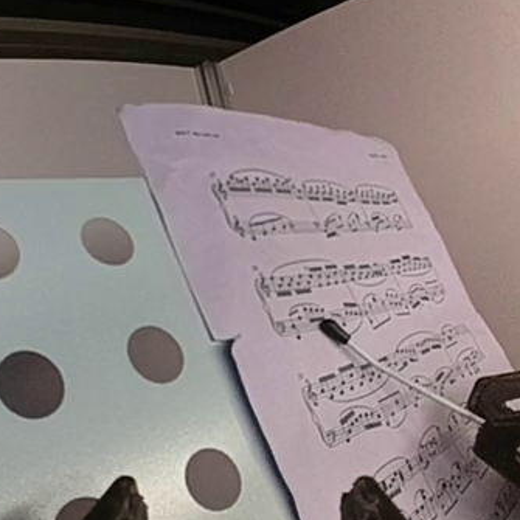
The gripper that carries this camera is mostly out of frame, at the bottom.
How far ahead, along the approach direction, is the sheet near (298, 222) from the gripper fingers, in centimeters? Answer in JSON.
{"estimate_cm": 16.5}
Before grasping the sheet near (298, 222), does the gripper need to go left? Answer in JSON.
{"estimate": false}
